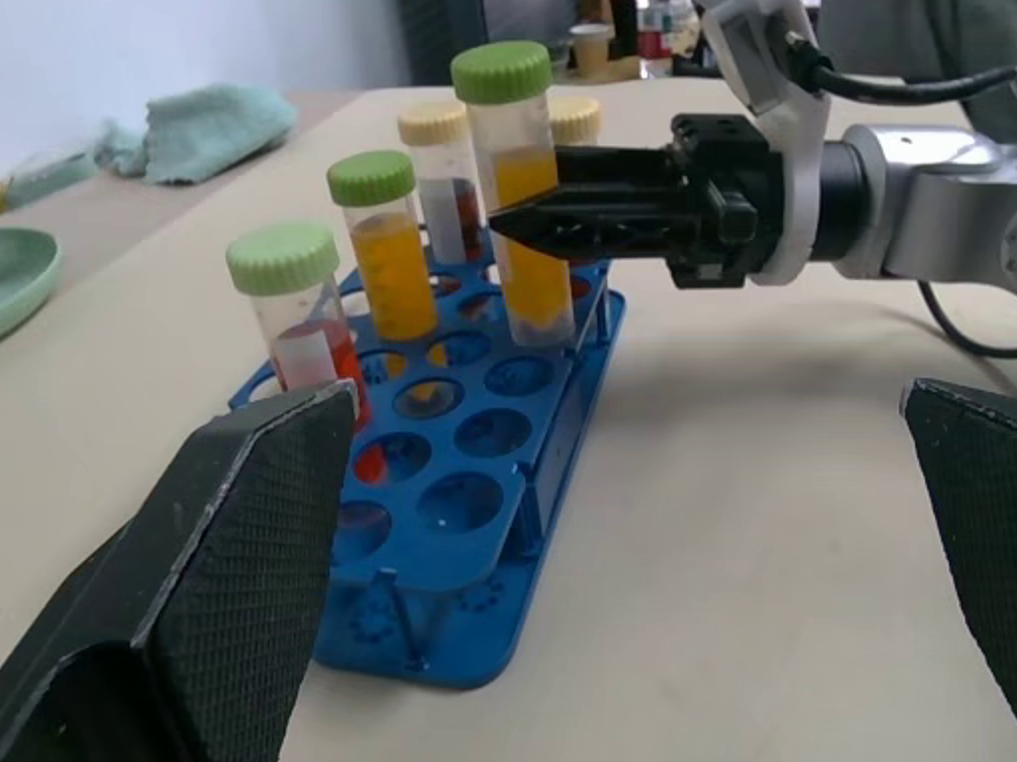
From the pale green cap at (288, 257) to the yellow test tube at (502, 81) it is 0.090 metres.
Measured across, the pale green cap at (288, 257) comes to 0.032 metres.
